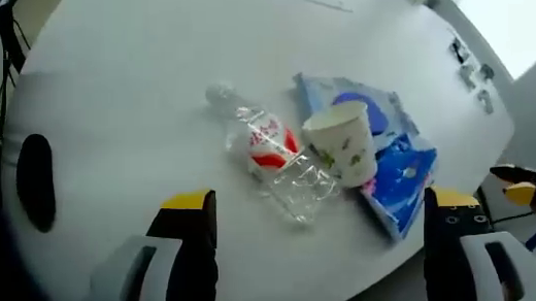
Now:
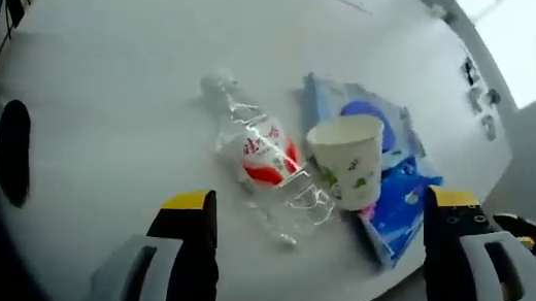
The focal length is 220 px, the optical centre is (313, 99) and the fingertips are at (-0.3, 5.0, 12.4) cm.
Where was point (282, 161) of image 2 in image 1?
[283, 148]
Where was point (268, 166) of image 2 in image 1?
[272, 153]
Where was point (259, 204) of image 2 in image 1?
[271, 192]
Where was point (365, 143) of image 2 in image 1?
[352, 123]
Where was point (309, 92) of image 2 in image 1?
[301, 89]
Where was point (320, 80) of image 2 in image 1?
[309, 78]
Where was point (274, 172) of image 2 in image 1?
[278, 157]
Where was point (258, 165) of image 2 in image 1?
[264, 153]
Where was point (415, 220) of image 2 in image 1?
[416, 191]
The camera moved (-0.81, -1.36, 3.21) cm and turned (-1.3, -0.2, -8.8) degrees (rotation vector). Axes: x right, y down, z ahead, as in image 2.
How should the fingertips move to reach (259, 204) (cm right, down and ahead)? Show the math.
In image 1: (271, 192)
Lens distortion: too large to triangulate
Depth by eye: about 18.6 cm
Right of the camera: about -5.1 cm
Down from the camera: about 10.0 cm
From the fingertips = (right, down, depth) - fingertips = (-5.1, 10.0, 18.6) - (-0.3, 5.0, 12.4) = (-4.8, 5.0, 6.2) cm
Between the fingers? no
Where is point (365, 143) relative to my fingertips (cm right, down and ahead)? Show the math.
In image 1: (352, 123)
Lens distortion: too large to triangulate
Depth by eye: about 18.1 cm
Right of the camera: about 4.4 cm
Down from the camera: about 3.8 cm
From the fingertips = (right, down, depth) - fingertips = (4.4, 3.8, 18.1) - (-0.3, 5.0, 12.4) = (4.7, -1.2, 5.7) cm
Between the fingers? no
